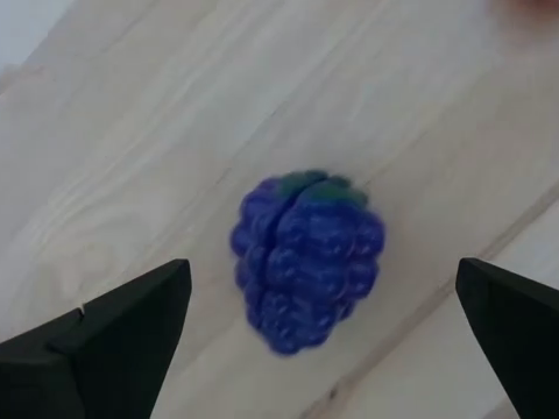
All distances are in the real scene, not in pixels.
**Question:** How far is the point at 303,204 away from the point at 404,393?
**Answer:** 9.4 cm

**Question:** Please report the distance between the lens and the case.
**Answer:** I can't find the case in this picture.

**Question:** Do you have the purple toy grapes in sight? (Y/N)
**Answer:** Y

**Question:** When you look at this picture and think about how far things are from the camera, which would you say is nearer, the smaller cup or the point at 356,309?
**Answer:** I can't spot any smaller cup.

